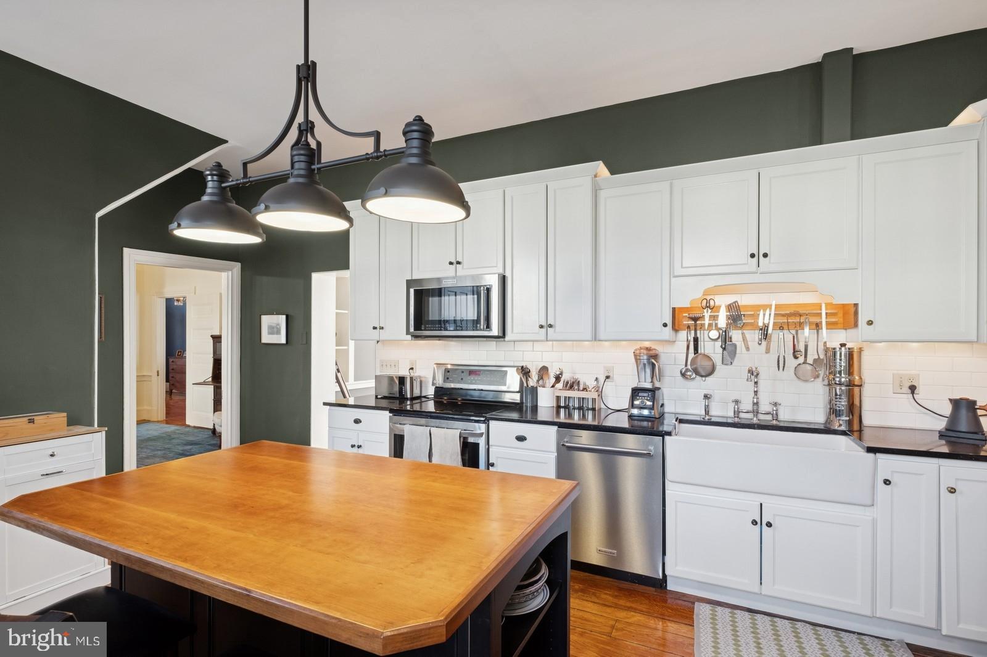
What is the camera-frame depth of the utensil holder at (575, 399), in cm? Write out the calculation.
Opposite edges: (555, 399), (600, 402)
True span parallel to the image plane ≈ 32.0 cm
Span in pixels = √((600 − 555)² + (402 − 399)²) = 45 px
Focal length ≈ 470 px
Depth = focal length × true span ÷ span in pixels = 470 × 32.0 ÷ 45 = 334.2 cm
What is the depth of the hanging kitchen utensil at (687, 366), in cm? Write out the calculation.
Opposite edges: (692, 323), (687, 380)
True span parallel to the image plane ≈ 35.9 cm
Span in pixels = √((692 − 687)² + (380 − 323)²) = 57 px
Depth = focal length × true span ÷ span in pixels = 470 × 35.9 ÷ 57 = 296.0 cm
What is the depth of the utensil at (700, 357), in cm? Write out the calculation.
Opposite edges: (695, 321), (714, 372)
True span parallel to the image plane ≈ 33.9 cm
Span in pixels = √((714 − 695)² + (372 − 321)²) = 54 px
Depth = focal length × true span ÷ span in pixels = 470 × 33.9 ÷ 54 = 295.1 cm
